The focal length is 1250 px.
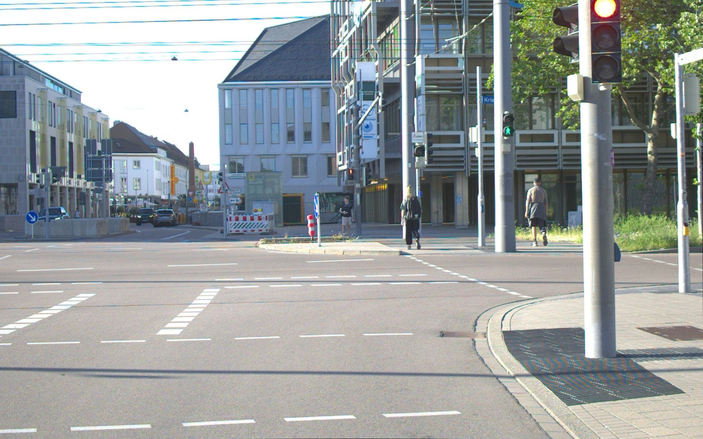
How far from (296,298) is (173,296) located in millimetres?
1984

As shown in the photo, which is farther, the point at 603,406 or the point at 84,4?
the point at 84,4

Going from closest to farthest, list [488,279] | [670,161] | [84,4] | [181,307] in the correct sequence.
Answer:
[181,307], [488,279], [84,4], [670,161]

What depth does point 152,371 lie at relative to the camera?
1083cm

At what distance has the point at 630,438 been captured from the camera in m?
7.88

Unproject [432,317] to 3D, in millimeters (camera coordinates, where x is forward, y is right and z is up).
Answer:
(15417, 1019, -1248)

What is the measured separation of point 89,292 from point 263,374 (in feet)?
31.5

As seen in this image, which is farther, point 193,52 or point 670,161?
point 670,161

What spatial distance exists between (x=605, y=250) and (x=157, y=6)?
44.7 feet

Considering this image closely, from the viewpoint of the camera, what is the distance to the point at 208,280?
22146mm

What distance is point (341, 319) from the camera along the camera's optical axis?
1516 cm

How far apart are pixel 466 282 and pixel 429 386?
38.3 feet

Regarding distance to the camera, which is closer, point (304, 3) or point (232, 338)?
point (232, 338)

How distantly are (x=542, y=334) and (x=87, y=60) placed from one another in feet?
84.7

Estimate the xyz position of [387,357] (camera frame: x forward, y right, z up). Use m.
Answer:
(11.72, 0.36, -1.32)

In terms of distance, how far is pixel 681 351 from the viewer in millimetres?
11623

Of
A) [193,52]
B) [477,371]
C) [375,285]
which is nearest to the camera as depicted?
[477,371]

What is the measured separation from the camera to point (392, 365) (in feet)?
36.9

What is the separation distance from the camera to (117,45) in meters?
33.6

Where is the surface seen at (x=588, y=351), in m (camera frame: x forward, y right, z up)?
(12.09, 2.31, -1.31)

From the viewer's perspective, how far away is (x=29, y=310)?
1688 cm

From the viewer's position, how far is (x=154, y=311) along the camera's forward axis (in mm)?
16507

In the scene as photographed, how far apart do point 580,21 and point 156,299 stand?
1723 inches
